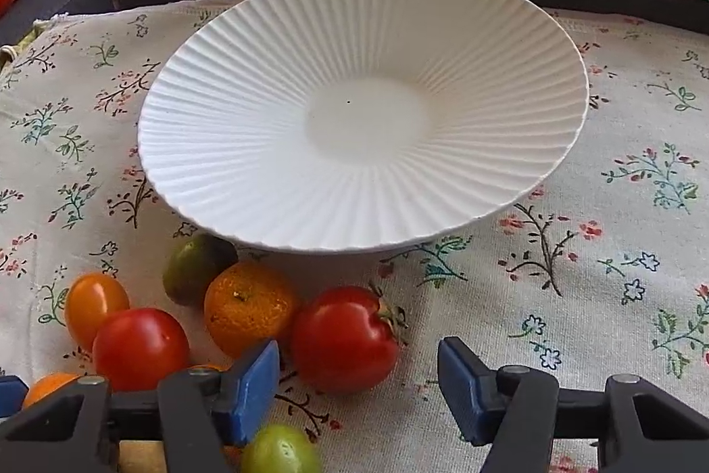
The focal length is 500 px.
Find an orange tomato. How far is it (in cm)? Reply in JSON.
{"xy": [94, 295], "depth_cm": 19.5}
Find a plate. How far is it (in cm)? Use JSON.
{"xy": [365, 108], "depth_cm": 26.2}
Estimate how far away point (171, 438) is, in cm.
7.0
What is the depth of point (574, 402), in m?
0.09
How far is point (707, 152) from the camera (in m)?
0.22
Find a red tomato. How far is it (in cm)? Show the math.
Position in the image: (343, 334)
Opposite edges: (328, 290), (355, 392)
Size in the image = sqrt((355 - 328)**2 + (392 - 290)**2) = 106 px
Actual size ~ 3.6 cm
Depth = focal length * actual size / size in the image = 500 * 3.6 / 106 = 17.0 cm
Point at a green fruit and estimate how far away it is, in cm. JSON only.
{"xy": [196, 261], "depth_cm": 19.7}
